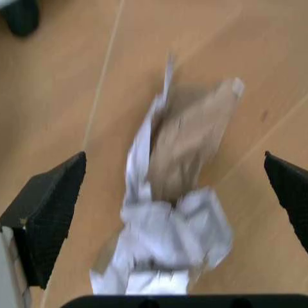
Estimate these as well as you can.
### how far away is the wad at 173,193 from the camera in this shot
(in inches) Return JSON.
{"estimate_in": 9.8}

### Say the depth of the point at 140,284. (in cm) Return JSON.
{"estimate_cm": 20.7}

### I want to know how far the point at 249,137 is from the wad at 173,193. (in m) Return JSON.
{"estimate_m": 0.120}

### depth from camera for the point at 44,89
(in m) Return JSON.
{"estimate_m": 0.356}

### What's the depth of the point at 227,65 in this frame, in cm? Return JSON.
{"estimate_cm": 32.2}

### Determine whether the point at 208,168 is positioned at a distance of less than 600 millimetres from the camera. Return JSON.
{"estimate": true}

